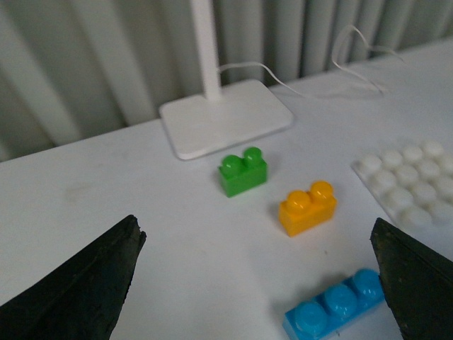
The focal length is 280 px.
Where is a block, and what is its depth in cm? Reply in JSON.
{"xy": [304, 209], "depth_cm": 34.2}
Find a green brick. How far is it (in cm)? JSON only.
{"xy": [241, 173], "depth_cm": 40.5}
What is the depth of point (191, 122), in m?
0.549
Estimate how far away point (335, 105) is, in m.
0.568
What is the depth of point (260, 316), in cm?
31.0
